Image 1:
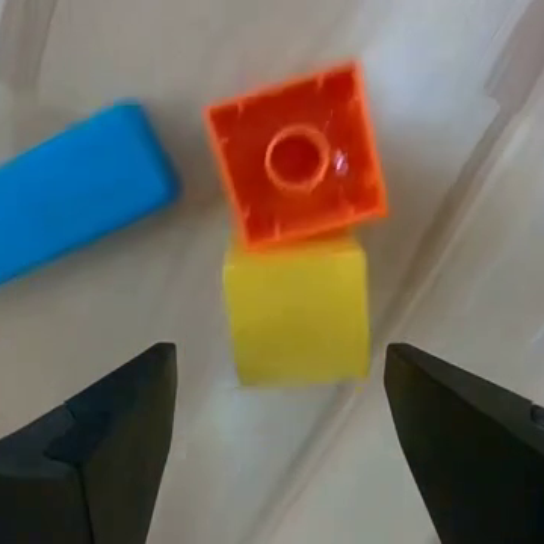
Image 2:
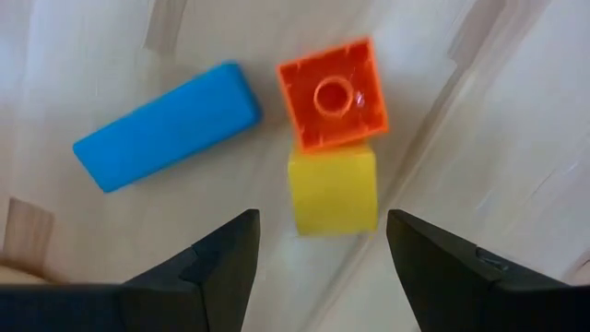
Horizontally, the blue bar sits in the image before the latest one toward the left.
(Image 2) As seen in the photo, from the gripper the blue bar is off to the left.
